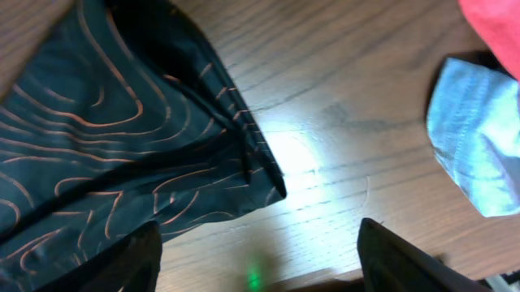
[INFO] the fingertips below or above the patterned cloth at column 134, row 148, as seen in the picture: below
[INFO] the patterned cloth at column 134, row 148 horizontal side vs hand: left
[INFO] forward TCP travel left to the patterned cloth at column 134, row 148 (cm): 8
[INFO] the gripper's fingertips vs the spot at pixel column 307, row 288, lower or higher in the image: higher
